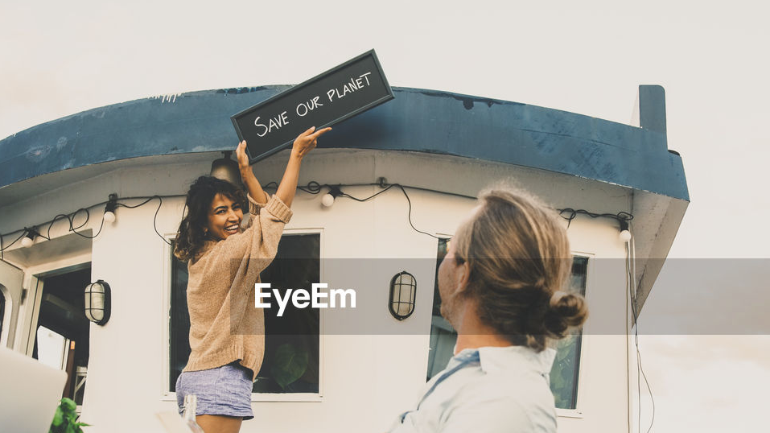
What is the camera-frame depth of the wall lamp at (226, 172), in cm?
440.2
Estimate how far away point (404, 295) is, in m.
4.34
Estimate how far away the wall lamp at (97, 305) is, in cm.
478.1
